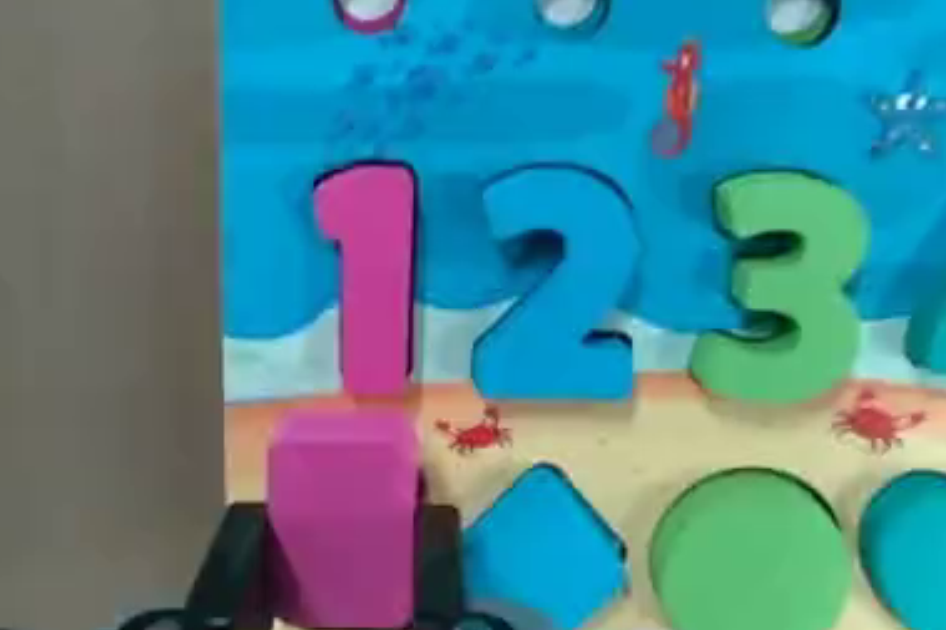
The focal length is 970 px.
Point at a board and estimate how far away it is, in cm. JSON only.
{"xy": [705, 48], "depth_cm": 15.7}
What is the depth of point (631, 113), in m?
0.159
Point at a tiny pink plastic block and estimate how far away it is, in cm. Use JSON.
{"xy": [339, 466], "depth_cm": 14.6}
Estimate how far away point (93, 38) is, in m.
0.163
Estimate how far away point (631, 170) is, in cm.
16.0
